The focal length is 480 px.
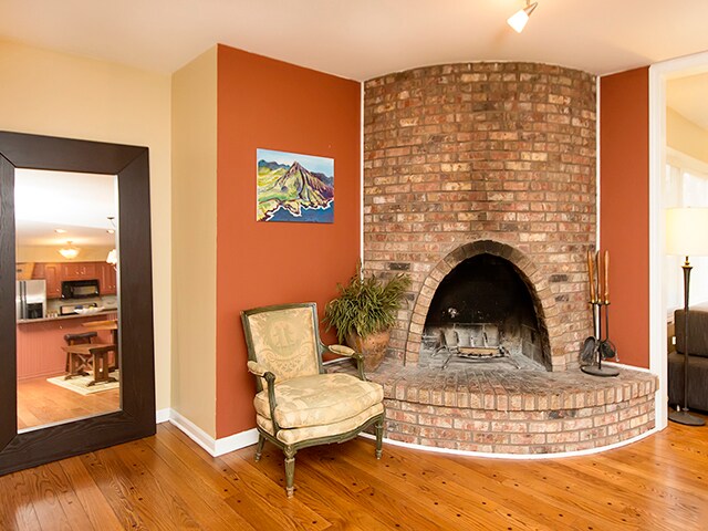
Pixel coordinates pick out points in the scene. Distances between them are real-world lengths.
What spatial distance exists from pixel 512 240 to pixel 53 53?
342 centimetres

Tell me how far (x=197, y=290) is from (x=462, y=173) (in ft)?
6.94

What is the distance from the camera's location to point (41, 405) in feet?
10.3

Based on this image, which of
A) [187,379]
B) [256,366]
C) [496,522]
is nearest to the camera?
[496,522]

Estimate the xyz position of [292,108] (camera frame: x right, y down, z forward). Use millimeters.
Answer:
(-448, -1143, 3529)

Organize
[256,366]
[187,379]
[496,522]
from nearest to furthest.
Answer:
[496,522]
[256,366]
[187,379]

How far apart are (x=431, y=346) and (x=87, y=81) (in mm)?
3265

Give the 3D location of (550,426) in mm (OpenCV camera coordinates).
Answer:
(1271, 1042, 3129)

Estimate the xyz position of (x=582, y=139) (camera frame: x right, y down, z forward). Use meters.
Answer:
(1.76, -0.97, 3.72)

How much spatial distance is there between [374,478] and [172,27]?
9.60 ft

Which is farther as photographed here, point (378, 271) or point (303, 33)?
point (378, 271)

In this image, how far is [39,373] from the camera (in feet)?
10.3

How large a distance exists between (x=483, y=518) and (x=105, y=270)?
2.87m

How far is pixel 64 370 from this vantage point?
10.7 feet

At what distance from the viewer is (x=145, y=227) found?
3551 mm

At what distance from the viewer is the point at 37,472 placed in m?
2.96

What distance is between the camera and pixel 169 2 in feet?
8.44

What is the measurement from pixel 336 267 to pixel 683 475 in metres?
2.62

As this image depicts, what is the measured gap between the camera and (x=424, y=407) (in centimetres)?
327

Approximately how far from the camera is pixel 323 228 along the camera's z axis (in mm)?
3768

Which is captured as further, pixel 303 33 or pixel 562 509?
pixel 303 33

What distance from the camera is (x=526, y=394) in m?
3.13
